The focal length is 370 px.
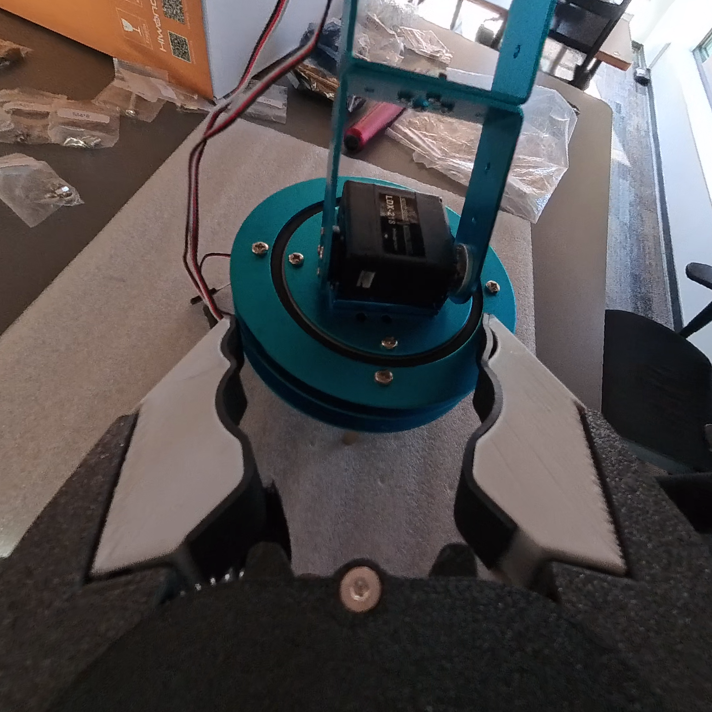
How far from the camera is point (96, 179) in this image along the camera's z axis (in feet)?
0.81

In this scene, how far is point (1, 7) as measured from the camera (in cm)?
31.2

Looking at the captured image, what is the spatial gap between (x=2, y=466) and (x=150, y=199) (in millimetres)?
173

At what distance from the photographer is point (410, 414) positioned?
128 millimetres

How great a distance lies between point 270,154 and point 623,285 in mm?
2362

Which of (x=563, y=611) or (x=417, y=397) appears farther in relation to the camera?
(x=417, y=397)

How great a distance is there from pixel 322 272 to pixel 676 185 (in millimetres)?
3429

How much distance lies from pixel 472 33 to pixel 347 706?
14.985 ft

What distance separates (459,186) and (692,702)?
34.7 cm

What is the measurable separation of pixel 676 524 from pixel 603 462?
1.4cm

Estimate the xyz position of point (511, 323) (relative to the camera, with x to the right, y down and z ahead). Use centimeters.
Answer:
(6.4, -1.4, 15.0)

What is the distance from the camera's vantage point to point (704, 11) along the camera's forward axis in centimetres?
336.9

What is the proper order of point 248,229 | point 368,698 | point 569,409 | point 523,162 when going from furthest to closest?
point 523,162 → point 248,229 → point 569,409 → point 368,698

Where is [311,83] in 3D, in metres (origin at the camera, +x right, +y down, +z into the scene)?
(-0.039, -0.247, 0.332)

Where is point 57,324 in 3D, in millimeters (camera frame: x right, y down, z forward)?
(-151, -17, 193)

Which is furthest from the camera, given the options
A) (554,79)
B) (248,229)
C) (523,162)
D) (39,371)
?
(554,79)

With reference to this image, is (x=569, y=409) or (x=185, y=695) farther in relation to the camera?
(x=569, y=409)

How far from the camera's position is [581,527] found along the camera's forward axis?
0.06m

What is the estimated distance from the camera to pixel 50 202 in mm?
227

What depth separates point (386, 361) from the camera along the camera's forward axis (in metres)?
0.13

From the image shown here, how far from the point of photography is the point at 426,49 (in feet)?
1.48

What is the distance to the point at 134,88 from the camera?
0.917 ft
